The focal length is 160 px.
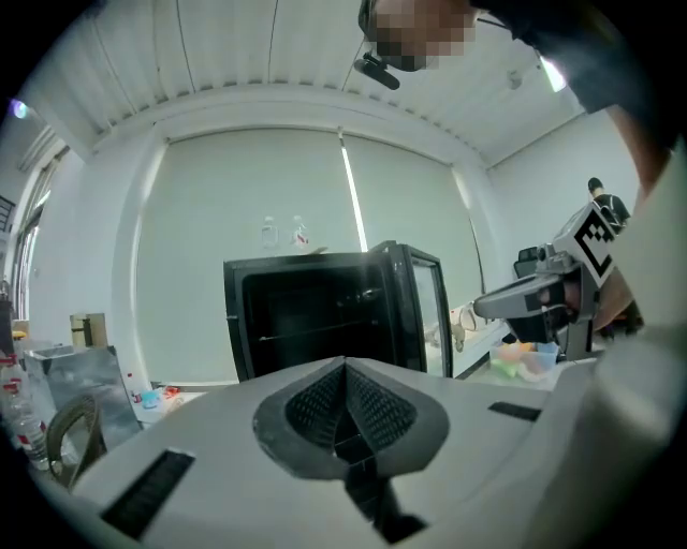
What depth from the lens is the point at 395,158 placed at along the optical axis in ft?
5.221

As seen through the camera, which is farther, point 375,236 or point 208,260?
point 375,236

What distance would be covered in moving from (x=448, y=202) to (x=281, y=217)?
77.78 inches

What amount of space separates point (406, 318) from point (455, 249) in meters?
1.766

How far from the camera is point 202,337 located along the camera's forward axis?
0.824m

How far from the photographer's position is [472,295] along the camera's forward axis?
1.625m

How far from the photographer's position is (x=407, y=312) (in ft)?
1.178

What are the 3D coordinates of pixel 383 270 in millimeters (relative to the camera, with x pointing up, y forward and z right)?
(11, 401, 104)

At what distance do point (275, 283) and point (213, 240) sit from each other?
965mm

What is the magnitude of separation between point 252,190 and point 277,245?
87.9 cm

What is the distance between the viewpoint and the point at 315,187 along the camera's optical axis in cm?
123.0

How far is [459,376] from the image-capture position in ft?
3.608

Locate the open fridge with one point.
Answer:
(311, 311)

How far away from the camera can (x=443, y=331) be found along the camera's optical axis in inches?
23.33

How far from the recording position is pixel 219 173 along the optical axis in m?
1.006

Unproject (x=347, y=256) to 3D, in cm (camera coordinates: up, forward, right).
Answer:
(4.4, 38.3, 1.1)

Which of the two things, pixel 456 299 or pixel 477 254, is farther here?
pixel 477 254

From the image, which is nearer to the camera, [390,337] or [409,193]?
[390,337]
